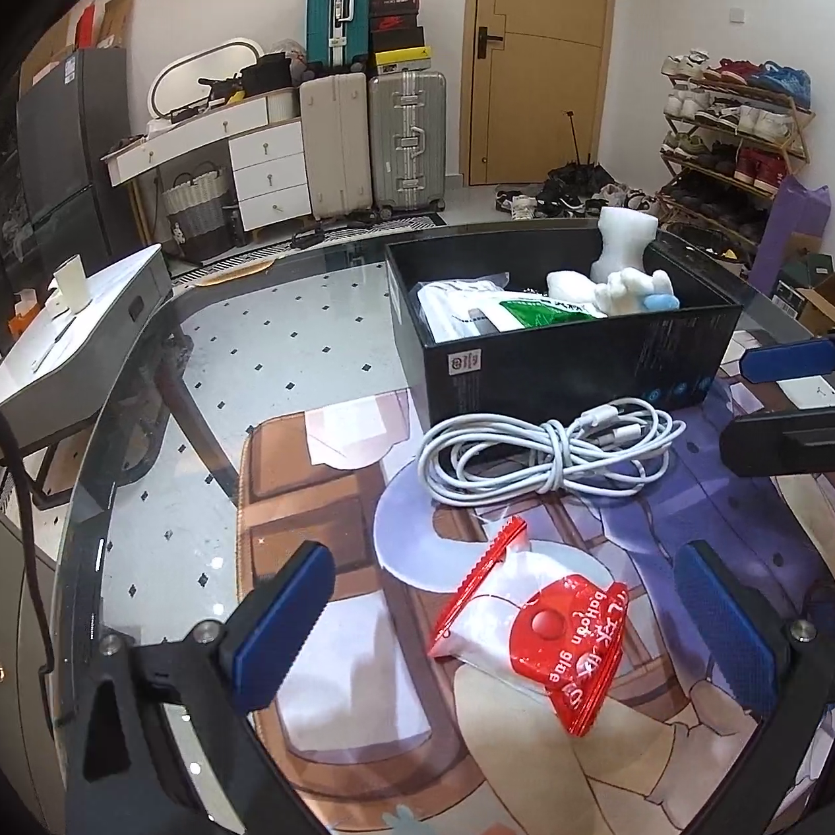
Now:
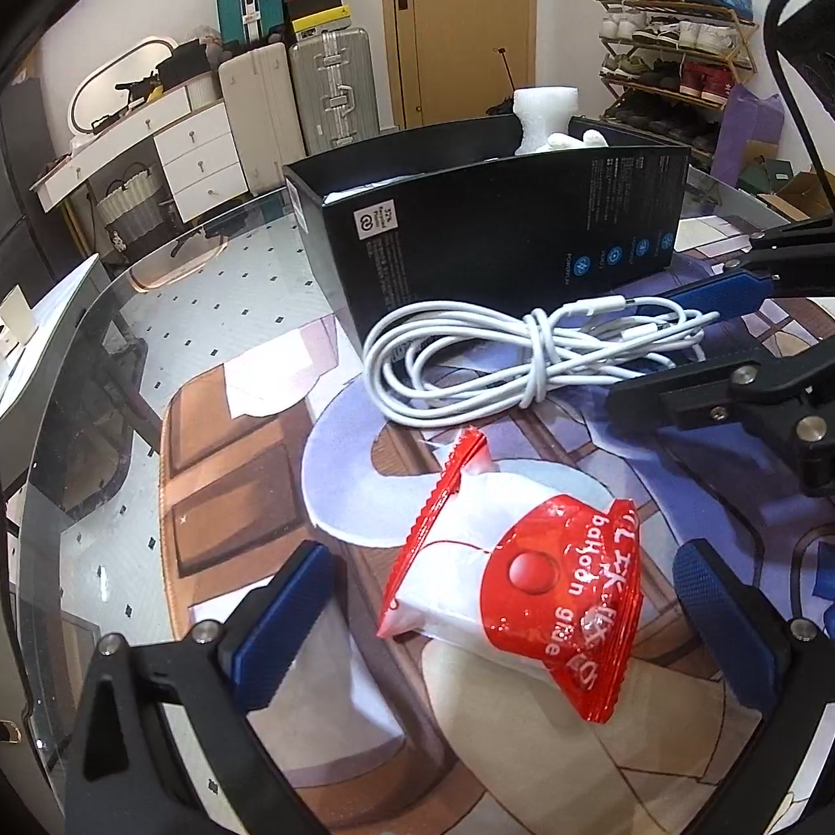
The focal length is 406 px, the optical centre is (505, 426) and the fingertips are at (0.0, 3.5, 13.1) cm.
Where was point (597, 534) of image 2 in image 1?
[597, 605]
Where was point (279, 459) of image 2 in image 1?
[354, 509]
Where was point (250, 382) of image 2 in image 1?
[329, 436]
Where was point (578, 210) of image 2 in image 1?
[628, 360]
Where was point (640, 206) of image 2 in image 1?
[685, 358]
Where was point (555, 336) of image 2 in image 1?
[571, 445]
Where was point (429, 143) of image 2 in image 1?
[512, 247]
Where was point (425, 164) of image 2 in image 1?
[506, 265]
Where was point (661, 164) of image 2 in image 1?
[711, 323]
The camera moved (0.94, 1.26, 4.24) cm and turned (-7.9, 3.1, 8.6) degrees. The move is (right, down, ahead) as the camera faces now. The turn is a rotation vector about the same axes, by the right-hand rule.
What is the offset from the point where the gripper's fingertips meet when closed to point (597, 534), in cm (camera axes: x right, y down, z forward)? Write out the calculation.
In image 1: (597, 605)
Lens distortion: too large to triangulate
Estimated depth ≈ 9.4 cm
Right of the camera = (x - centre x) · depth / focal length = (597 - 505) · 9.4 / 406 = 2.1 cm
Down from the camera = (y - centre y) · depth / focal length = (534 - 426) · 9.4 / 406 = 2.5 cm
From the fingertips = (right, down, depth) - fingertips = (2.1, 2.5, 9.4) - (0.0, 3.5, 13.1) = (2.1, -1.0, -3.7) cm
Between the fingers? no
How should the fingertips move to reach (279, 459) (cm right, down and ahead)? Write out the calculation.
In image 1: (354, 509)
Lens distortion: too large to triangulate
Estimated depth ≈ 13.4 cm
Right of the camera ≈ -8.4 cm
Down from the camera ≈ 1.2 cm
From the fingertips = (right, down, depth) - fingertips = (-8.4, 1.2, 13.4) - (0.0, 3.5, 13.1) = (-8.4, -2.3, 0.3) cm
Between the fingers? no
